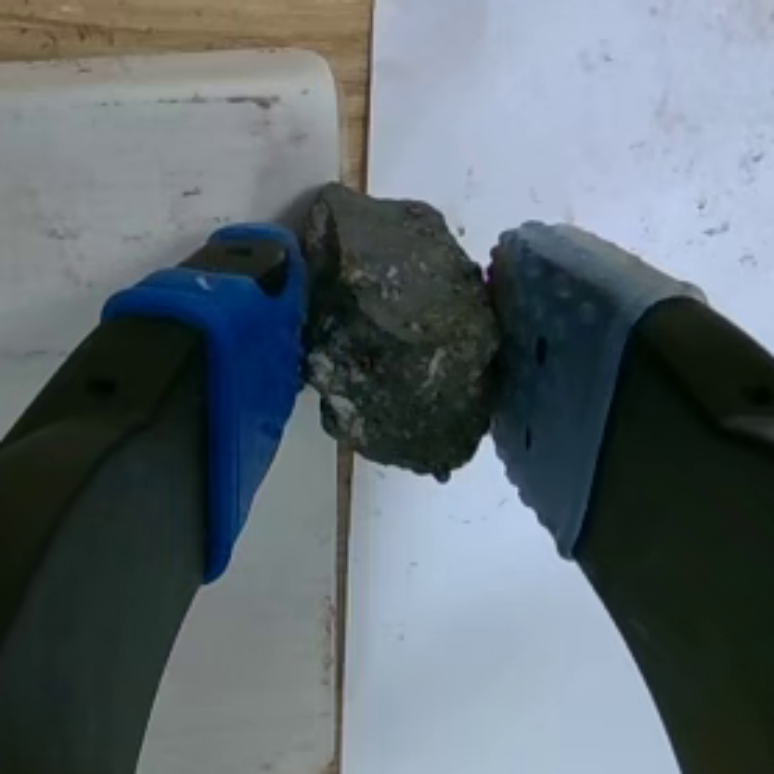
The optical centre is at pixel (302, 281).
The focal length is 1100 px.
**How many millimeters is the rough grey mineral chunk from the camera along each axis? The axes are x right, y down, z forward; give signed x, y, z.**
(11, 6, 129)

